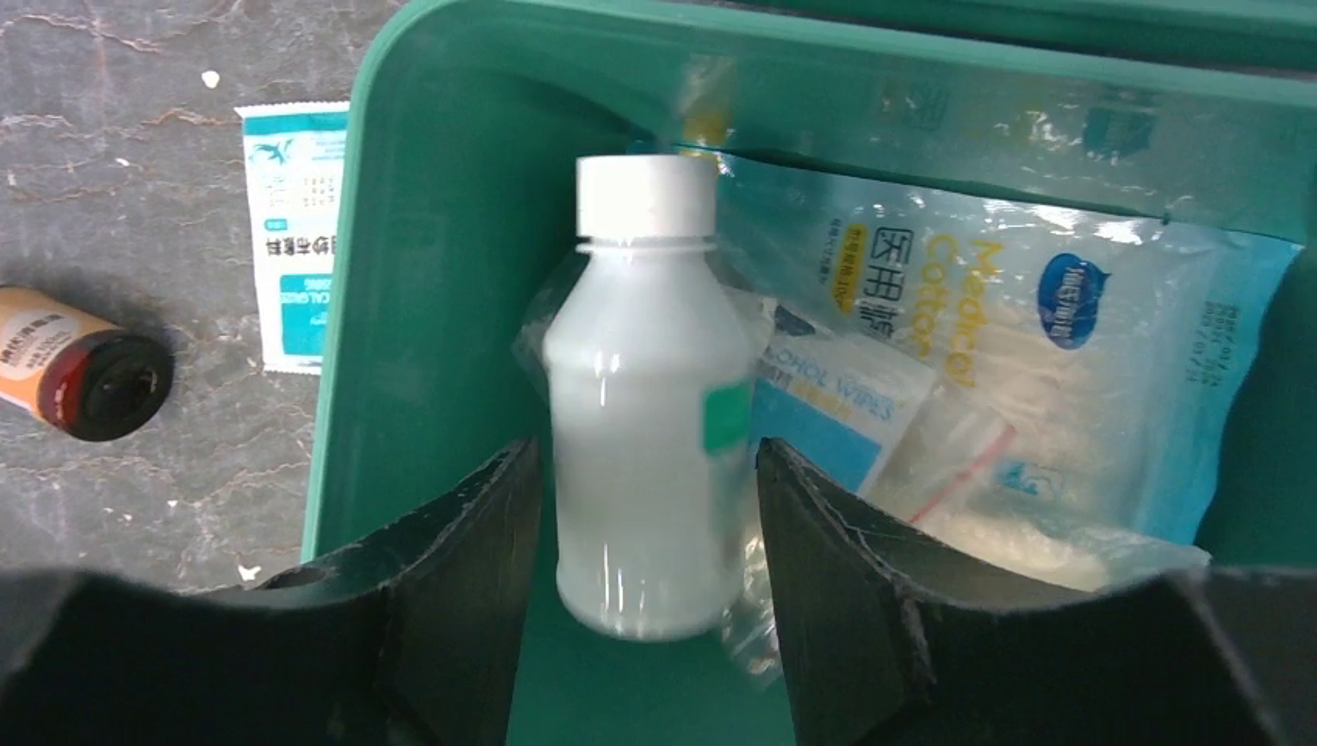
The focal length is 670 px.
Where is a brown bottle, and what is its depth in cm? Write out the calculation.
Position in the image: (84, 372)
Endpoints: (49, 421), (93, 317)
Size in pixels = sqrt((93 - 49)^2 + (421 - 317)^2) = 113 px
Actual size: about 4.2 cm
Distance from the camera = focal length * actual size / size in pixels = 670 * 4.2 / 113 = 24.9 cm
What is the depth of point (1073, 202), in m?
0.167
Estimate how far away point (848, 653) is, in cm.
8.5
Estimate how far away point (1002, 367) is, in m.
0.179
